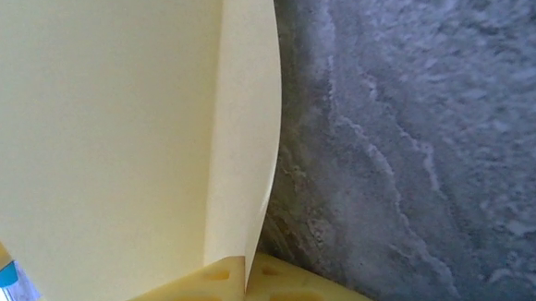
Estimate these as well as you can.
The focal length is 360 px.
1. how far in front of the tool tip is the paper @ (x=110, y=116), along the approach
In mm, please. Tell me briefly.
Along the tool axis, the paper @ (x=110, y=116) sits beyond the tool tip by 16 millimetres.
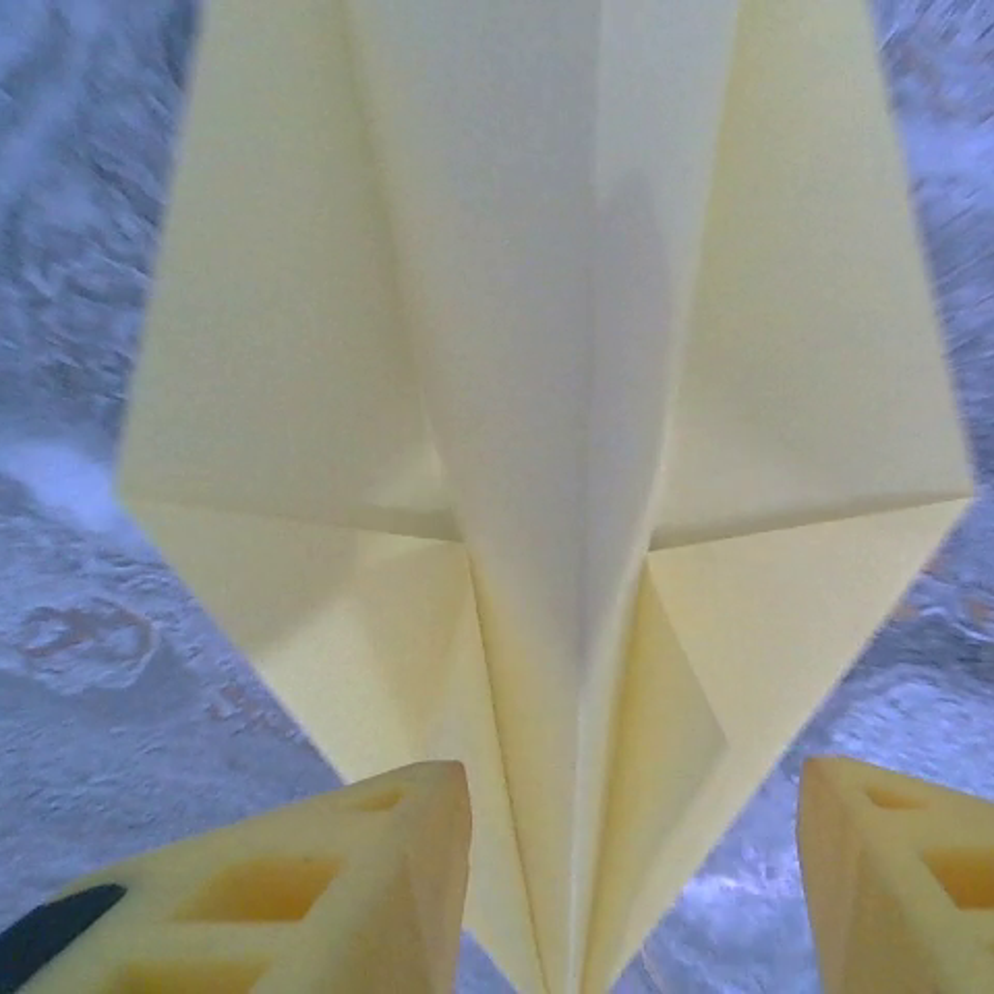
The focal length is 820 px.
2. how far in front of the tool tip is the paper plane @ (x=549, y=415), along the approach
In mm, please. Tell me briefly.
Along the tool axis, the paper plane @ (x=549, y=415) sits beyond the tool tip by 26 millimetres.
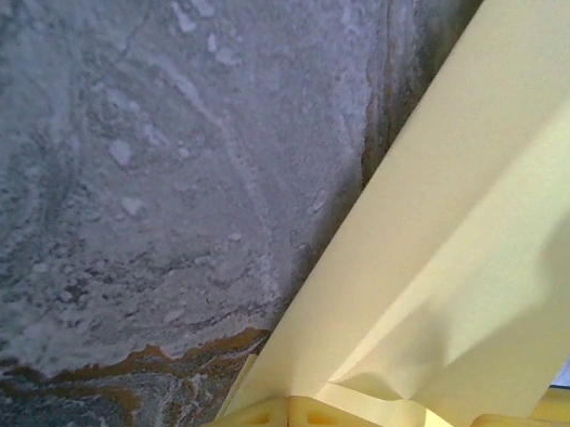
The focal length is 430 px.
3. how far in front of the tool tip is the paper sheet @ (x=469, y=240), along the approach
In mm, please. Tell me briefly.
Along the tool axis, the paper sheet @ (x=469, y=240) sits beyond the tool tip by 26 millimetres.
